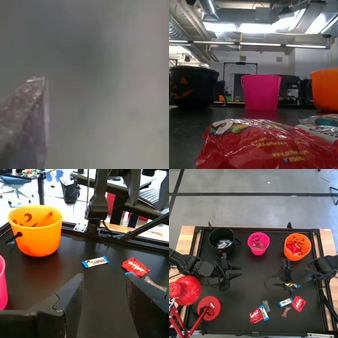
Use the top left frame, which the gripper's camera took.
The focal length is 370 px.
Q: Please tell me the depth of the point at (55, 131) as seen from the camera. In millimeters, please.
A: 394 mm
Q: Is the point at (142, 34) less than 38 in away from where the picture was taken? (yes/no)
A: Yes
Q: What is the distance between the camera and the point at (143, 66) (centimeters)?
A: 42.5 cm
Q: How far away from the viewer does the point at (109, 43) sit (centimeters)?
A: 43.3 cm
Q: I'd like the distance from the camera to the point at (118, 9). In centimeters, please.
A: 45.1 cm
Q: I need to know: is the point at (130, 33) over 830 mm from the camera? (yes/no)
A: No
